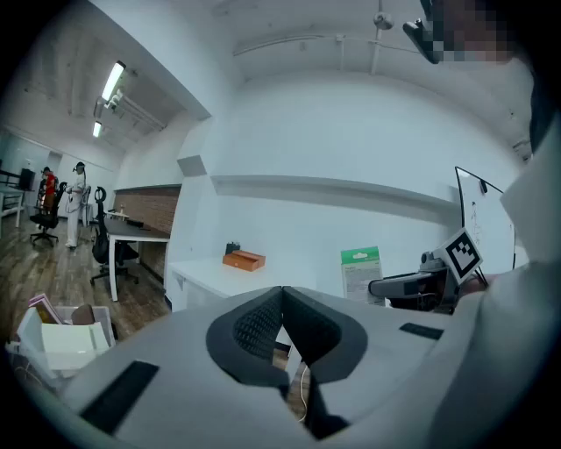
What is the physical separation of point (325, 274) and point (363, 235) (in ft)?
1.465

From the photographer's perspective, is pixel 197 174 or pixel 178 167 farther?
pixel 178 167

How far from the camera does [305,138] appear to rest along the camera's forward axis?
104.6cm

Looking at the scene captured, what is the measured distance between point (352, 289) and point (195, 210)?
141.1 centimetres

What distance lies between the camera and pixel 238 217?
128.0 cm

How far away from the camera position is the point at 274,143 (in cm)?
111.0

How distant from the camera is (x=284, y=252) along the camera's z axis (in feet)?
3.686

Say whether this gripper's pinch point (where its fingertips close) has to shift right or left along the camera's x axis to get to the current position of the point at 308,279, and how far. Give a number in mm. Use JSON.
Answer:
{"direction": "right", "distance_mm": 214}

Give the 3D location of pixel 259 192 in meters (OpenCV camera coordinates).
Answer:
(-0.213, -0.300, 1.263)

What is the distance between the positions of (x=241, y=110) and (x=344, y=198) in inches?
63.54

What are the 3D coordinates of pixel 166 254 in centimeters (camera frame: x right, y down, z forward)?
(-162.3, 44.8, 150.4)

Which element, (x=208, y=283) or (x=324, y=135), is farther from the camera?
(x=324, y=135)

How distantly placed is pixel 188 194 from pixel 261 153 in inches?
36.23

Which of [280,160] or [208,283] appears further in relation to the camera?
[280,160]

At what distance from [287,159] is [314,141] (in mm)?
283

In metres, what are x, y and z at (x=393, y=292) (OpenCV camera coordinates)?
(0.186, 0.115, 0.166)

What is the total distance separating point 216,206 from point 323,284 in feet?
4.363

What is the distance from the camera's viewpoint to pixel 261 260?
3.493 feet

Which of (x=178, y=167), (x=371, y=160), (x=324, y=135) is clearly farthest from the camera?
(x=178, y=167)

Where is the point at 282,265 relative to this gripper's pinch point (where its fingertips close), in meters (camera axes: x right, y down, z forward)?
(0.008, 0.311, 1.001)

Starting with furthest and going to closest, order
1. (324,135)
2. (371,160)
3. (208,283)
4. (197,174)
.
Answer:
(197,174)
(324,135)
(371,160)
(208,283)

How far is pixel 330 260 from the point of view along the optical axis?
1.024 meters

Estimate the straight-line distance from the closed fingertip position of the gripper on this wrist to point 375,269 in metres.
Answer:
0.189

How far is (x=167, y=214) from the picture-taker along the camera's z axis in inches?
65.50

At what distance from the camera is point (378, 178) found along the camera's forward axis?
0.856 meters

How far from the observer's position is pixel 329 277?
3.301 ft

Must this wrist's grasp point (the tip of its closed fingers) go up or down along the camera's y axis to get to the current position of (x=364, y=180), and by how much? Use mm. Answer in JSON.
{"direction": "up", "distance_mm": 379}
